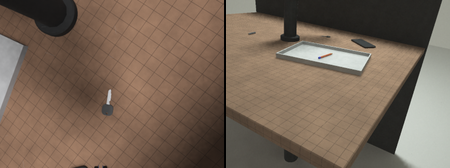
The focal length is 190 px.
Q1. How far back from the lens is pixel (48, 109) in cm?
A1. 40.3

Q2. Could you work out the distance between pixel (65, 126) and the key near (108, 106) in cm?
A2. 10.3

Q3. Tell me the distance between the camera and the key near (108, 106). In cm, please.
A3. 37.5

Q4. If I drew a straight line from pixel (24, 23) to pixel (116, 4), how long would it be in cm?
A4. 20.3

